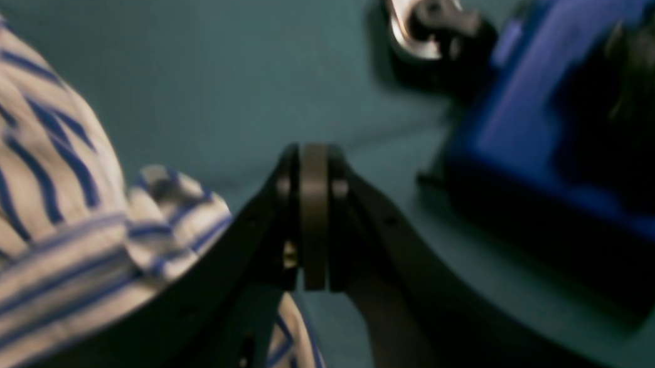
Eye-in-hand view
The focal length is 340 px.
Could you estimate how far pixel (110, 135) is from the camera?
166 mm

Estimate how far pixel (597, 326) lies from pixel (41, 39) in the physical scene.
310 mm

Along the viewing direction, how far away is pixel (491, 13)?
168 mm

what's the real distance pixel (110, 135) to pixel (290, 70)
94 mm

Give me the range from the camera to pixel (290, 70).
167 mm

